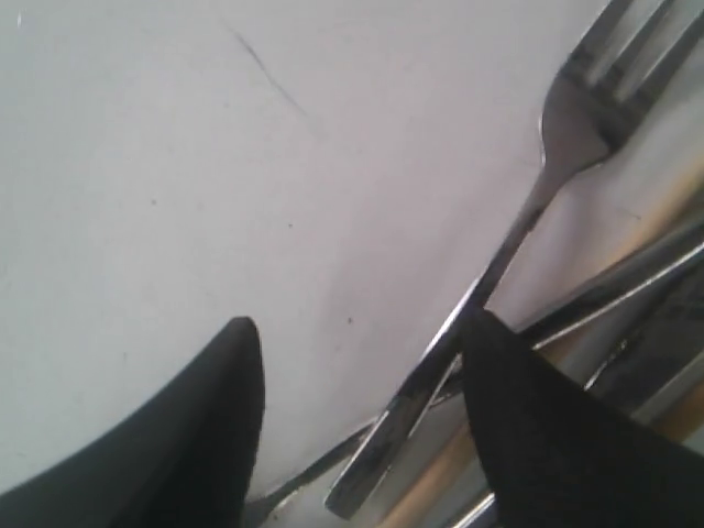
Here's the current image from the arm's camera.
From this vantage point, how far off is the surface at <623, 327>?
A. 33.3 cm
B. 13.3 cm
C. 52.7 cm
D. 21.1 cm
B
Give an estimate of the distance between the surface at <408, 191> and the surface at <464, 41>.
A. 7.6 cm
B. 2.3 cm
C. 4.2 cm
C
Has the surface at <204, 433> got more than 19 cm of space between it and the camera?
A. Yes
B. No
B
Measure the surface at <211, 264> to the surface at <204, 433>, straight line.
A. 2.8 cm
B. 6.4 cm
C. 4.2 cm
B
